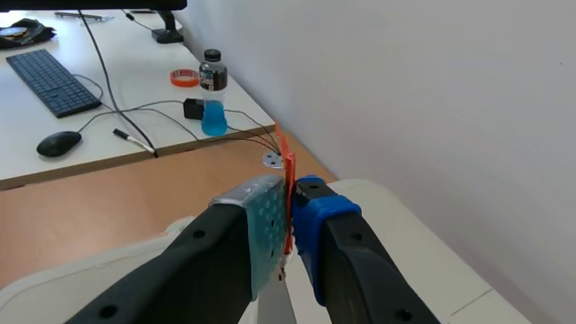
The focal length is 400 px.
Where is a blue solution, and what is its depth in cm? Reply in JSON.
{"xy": [213, 123], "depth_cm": 104.9}
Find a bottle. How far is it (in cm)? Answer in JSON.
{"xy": [213, 72], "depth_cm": 94.1}
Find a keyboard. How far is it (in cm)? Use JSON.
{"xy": [56, 88], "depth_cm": 108.7}
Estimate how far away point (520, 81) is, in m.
0.557
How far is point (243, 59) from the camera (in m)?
1.258
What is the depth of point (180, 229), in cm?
51.4
